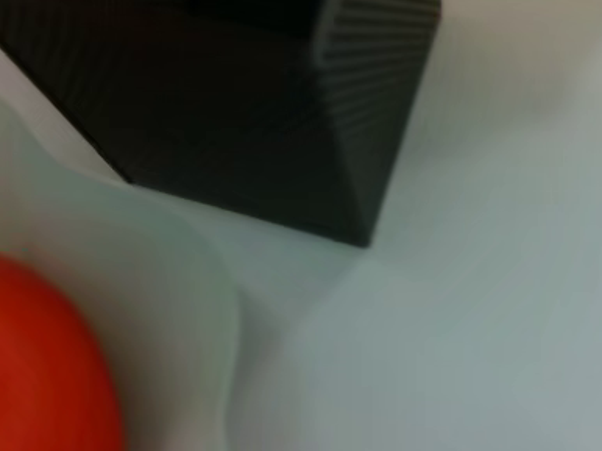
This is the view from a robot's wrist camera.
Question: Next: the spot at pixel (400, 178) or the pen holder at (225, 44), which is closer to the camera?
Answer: pen holder at (225, 44)

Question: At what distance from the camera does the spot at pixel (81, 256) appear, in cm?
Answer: 21.3

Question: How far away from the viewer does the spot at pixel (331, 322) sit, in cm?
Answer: 24.4

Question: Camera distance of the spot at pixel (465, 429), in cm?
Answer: 23.0

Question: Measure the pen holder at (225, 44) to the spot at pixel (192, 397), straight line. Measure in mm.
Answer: 81

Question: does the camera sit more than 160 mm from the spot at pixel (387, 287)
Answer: Yes.

